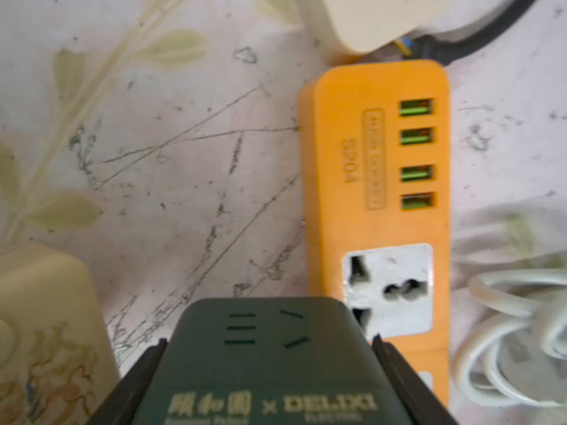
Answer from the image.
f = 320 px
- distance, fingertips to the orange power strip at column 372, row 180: 7 centimeters
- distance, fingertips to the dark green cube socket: 4 centimeters
